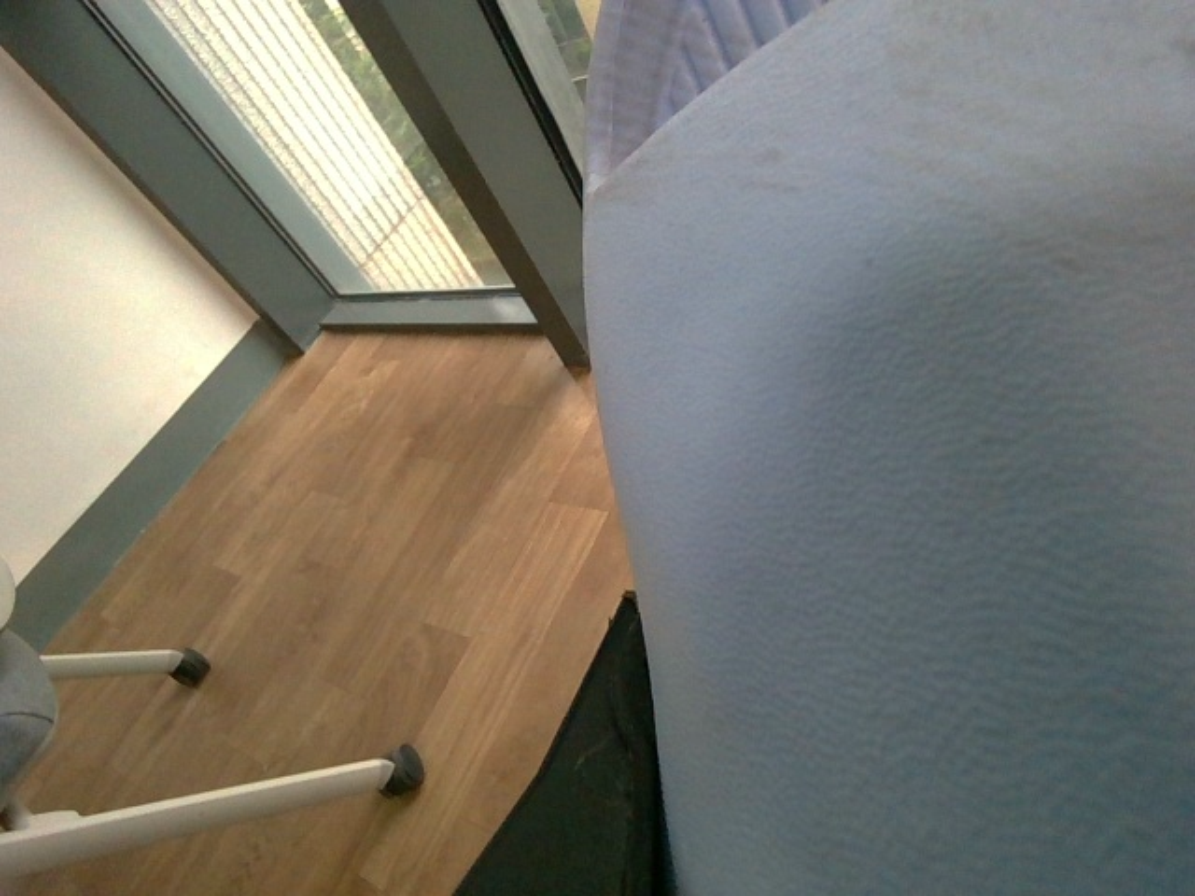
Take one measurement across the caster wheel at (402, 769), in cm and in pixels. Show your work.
Physical size: about 5.0 cm
Edges: (402, 745), (402, 794)
Apparent size = 794 - 745 = 49 px
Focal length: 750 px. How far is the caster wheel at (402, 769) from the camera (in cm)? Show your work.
Depth = focal length * physical size / apparent size = 750 * 5.0 / 49 = 76.5 cm
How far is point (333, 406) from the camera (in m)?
1.423
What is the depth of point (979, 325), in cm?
6.1
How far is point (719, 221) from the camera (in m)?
0.066
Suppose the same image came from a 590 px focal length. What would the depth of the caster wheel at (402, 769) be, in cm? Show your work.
Depth = focal length * physical size / apparent size = 590 * 5.0 / 49 = 60.2 cm
